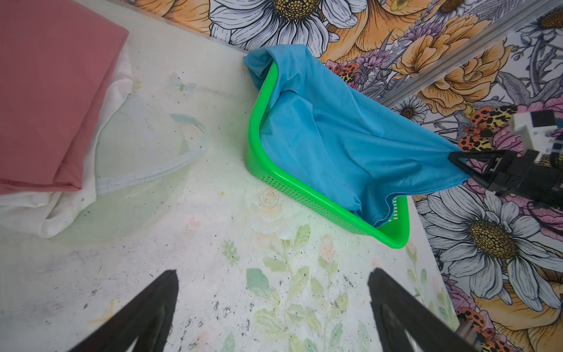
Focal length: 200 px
(1) Give the along-axis distance from the fingertip plane to the blue cloth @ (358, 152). Measure in cm.
Solution: 34.9 centimetres ahead.
(2) Say whether the arm needs to shift left or right to align with the blue cloth.
Solution: Right!
